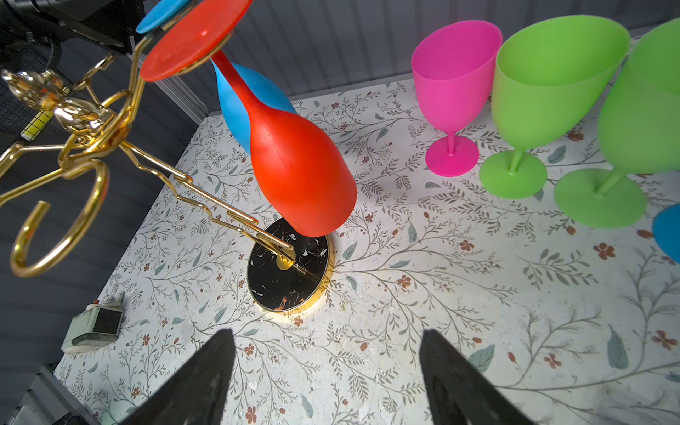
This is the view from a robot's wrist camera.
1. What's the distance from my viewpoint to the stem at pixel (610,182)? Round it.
Approximately 10in.
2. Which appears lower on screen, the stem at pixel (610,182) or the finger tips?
The finger tips.
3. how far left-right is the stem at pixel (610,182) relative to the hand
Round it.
Right by 12in.
